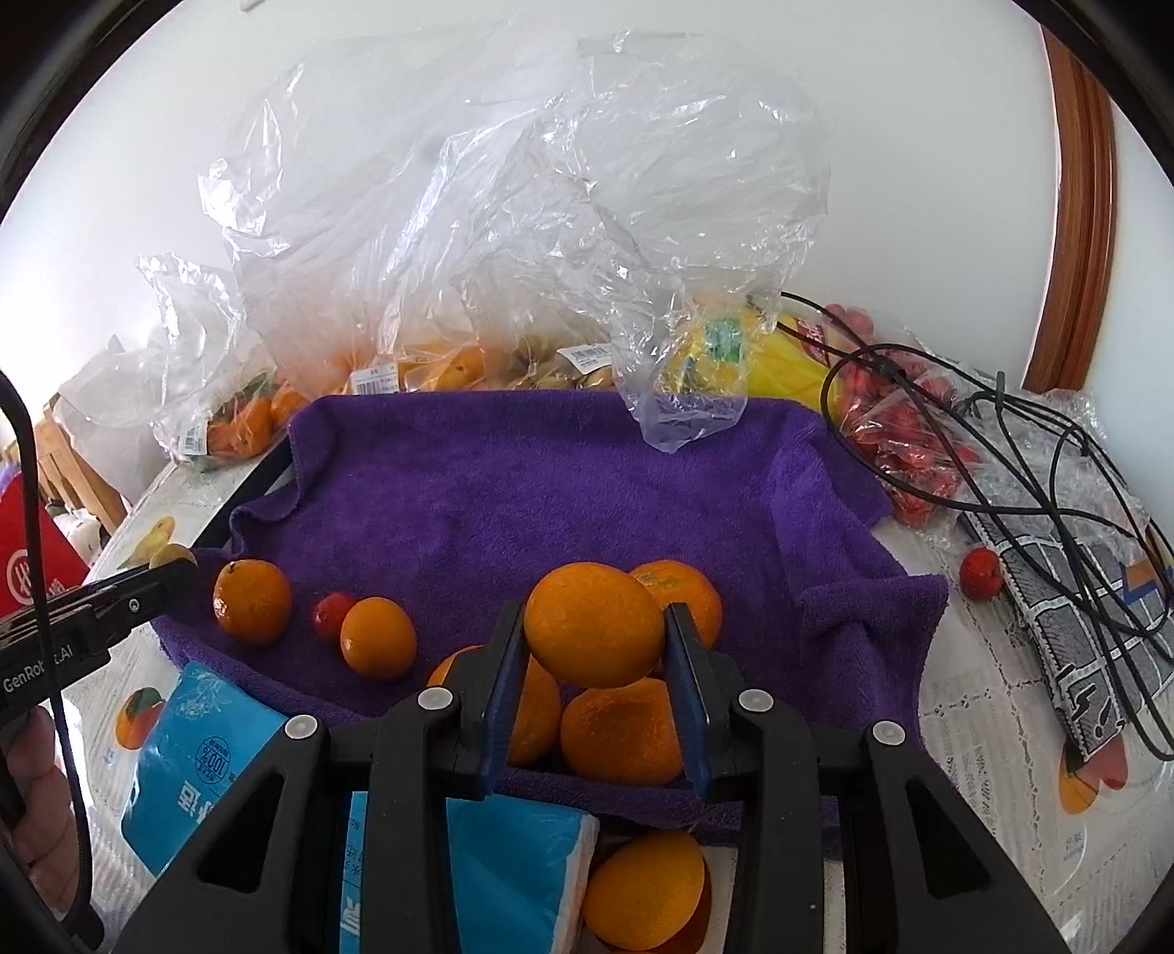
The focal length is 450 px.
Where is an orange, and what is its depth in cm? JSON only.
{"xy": [593, 624], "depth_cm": 9.9}
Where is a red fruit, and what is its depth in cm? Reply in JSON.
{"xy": [332, 607], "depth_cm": 16.5}
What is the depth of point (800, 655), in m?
0.157
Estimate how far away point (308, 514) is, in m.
0.242
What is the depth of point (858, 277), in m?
0.316
